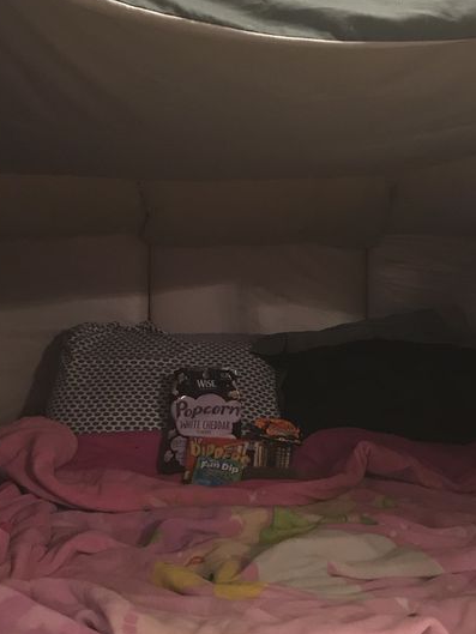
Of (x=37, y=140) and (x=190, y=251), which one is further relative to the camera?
(x=190, y=251)

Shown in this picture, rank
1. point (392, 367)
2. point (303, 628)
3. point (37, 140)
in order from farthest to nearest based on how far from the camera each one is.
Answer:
point (392, 367)
point (37, 140)
point (303, 628)

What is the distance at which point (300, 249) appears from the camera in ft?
6.15

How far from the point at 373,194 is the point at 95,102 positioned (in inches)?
28.6

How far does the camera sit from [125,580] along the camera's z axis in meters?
1.01

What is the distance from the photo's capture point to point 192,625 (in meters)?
0.88

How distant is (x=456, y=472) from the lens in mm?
1465

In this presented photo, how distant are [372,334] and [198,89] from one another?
814mm

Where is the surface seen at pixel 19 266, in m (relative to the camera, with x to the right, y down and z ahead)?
(-0.51, -0.11, 1.83)

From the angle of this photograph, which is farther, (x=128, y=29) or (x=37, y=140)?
(x=37, y=140)

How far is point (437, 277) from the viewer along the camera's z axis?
1.88 metres

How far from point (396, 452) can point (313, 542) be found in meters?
0.42

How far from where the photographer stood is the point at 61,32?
96 centimetres

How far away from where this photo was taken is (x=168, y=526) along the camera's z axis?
3.86 feet

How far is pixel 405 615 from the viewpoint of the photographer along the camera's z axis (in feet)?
3.01

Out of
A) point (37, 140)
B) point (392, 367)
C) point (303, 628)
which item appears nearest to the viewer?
point (303, 628)

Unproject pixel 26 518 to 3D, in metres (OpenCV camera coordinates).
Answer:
(-0.34, 0.33, 1.23)

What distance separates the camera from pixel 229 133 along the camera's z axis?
4.36 ft

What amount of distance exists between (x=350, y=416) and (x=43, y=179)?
823 millimetres

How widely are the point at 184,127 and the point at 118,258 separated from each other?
1.98 ft

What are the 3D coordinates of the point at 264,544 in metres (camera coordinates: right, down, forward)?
(0.04, 0.34, 1.13)

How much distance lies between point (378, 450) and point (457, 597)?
500 mm
